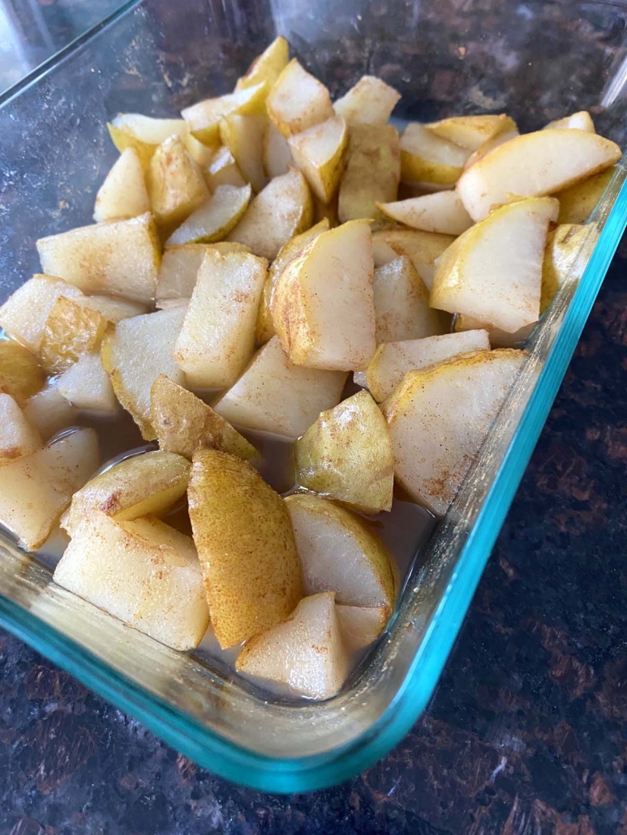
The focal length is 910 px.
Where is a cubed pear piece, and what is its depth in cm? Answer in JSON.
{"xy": [242, 546], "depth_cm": 19.8}
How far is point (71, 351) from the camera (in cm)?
26.5
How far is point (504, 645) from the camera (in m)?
0.234
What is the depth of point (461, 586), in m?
0.180
